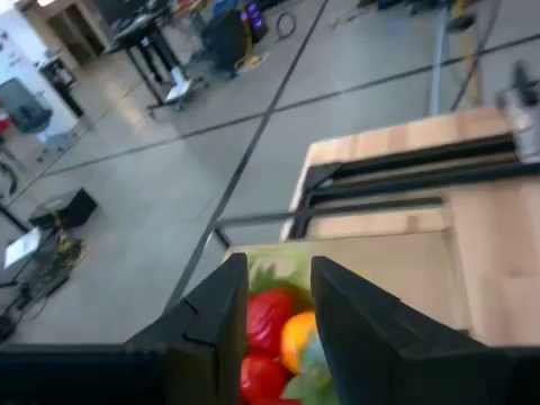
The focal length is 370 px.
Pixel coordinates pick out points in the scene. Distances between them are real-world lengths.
Q1. If I drew a straight line from the spot at pixel 156,66 to the spot at pixel 101,245, how long would it be?
A1. 2.60 meters.

Q2. Let me know the depth of the spot at pixel 206,136.
A2. 3.30 meters.

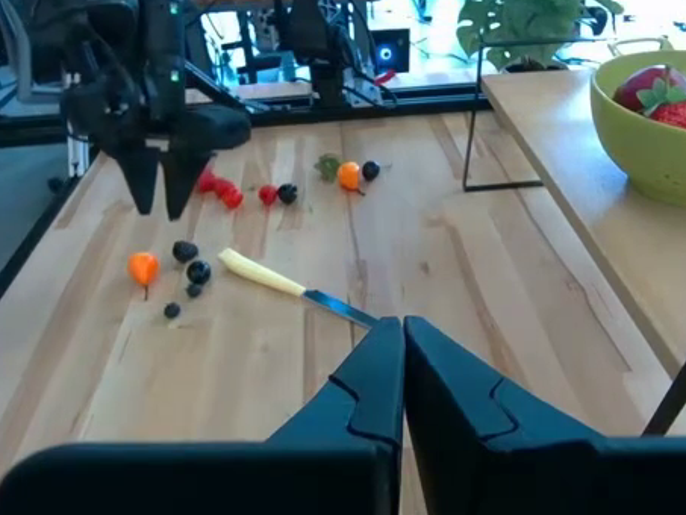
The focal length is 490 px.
Q3. If I drew a straight line from the spot at pixel 183,436 to the spot at pixel 439,247, how long would it be?
A3. 0.31 meters.

Q4. Let me know the depth of the spot at pixel 20,193.
A4. 0.72 meters.

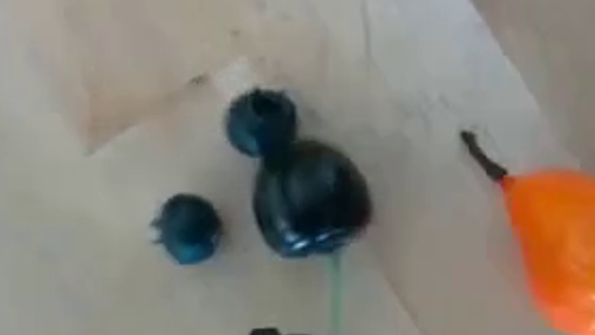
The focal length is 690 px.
Q5. If I drew a straight line from the spot at pixel 361,318 to the spot at pixel 525,35, how long would it be?
A5. 0.07 meters.

Q6. Let me know the depth of the spot at pixel 274,265.
A6. 0.15 meters.

